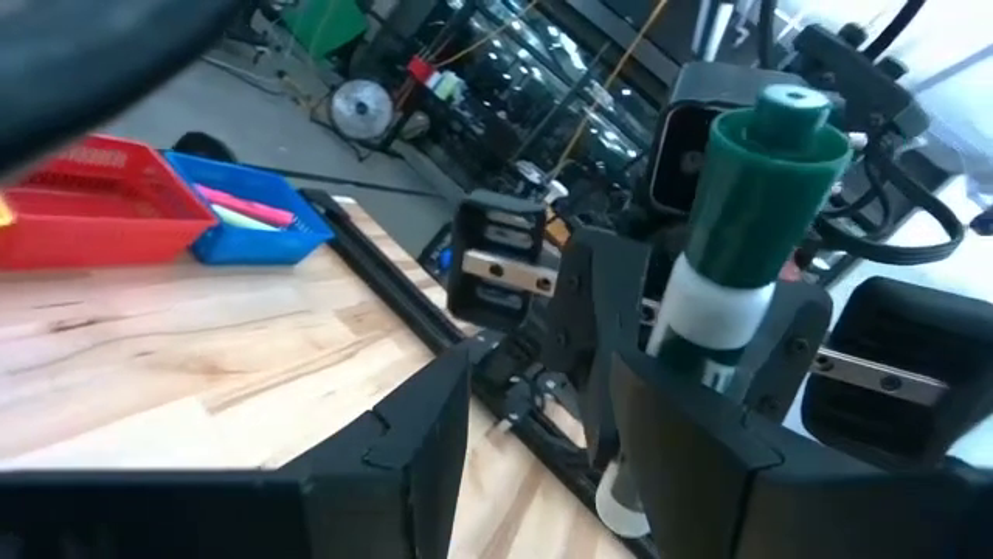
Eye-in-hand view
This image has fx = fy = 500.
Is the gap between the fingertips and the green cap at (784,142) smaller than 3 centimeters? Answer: no
